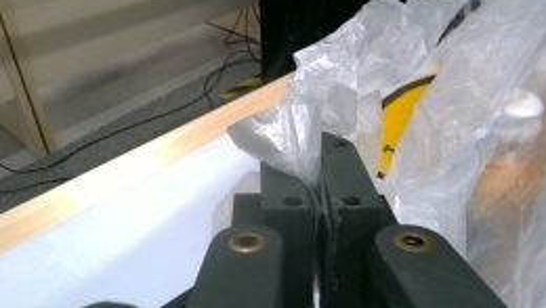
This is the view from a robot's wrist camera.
1. For this image, determine the depth of the surface at column 200, row 208. I need it in cm. Roughly is fine.
41
2. Figure out whether the surface at column 87, row 269 or the surface at column 217, row 80 is nearer the camera.
surface at column 87, row 269
3. Is the surface at column 248, row 246 set back farther from the camera than the surface at column 70, row 19? (Y/N)
N
4. Which is closest to the camera between the surface at column 343, row 283 and the surface at column 36, row 206?
surface at column 343, row 283
